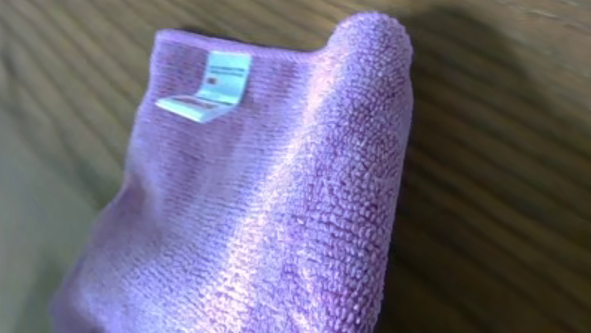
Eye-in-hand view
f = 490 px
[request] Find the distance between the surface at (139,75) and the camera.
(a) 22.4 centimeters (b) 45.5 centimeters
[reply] (a) 22.4 centimeters
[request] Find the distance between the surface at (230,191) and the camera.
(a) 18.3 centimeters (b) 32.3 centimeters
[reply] (a) 18.3 centimeters
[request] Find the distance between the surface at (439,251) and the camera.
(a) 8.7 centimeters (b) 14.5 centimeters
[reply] (b) 14.5 centimeters
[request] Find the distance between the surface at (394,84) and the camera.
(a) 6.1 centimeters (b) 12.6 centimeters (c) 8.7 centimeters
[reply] (b) 12.6 centimeters
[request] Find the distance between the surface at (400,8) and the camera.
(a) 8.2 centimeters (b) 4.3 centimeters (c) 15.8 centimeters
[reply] (c) 15.8 centimeters
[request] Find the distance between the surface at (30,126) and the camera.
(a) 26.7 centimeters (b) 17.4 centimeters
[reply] (a) 26.7 centimeters
